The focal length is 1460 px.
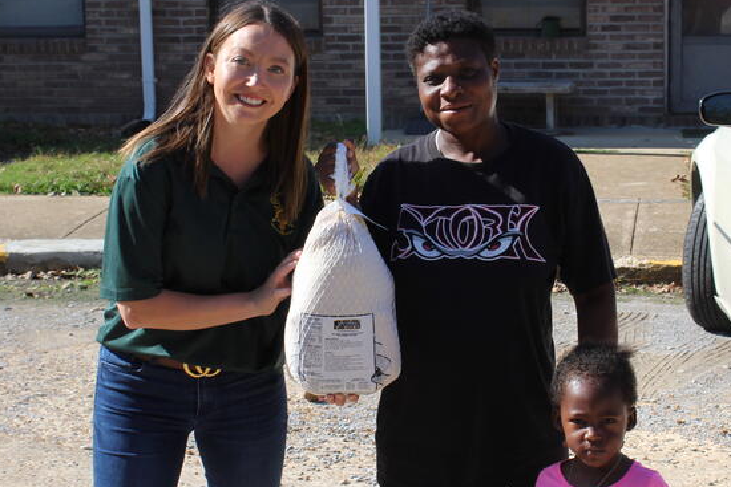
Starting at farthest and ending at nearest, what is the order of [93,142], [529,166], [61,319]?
1. [93,142]
2. [61,319]
3. [529,166]

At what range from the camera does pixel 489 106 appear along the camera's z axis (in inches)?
114

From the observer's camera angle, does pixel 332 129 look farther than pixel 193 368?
Yes

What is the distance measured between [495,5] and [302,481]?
8.57 m

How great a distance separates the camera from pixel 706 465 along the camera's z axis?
510 cm

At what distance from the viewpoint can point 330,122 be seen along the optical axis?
1284 centimetres

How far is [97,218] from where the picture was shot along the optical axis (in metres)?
9.28

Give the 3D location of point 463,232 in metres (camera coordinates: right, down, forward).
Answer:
(0.19, -0.02, 2.88)

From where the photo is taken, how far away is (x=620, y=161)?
10.9 m

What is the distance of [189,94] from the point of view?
3.10m

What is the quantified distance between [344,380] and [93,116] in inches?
431

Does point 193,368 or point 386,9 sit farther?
point 386,9

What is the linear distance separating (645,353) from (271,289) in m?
3.95

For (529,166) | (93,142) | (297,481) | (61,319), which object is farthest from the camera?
(93,142)

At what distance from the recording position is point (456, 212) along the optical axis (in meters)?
2.89

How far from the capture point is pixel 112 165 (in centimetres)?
1096

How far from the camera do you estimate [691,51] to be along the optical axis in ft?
42.0

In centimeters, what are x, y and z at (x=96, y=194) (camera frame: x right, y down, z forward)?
(-186, -34, 1019)

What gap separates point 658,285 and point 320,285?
5.42 meters

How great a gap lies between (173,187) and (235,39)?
33 centimetres

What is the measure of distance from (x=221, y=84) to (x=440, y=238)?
56cm

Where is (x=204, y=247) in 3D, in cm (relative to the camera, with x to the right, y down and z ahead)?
(-33, 1, 300)

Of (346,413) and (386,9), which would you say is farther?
(386,9)
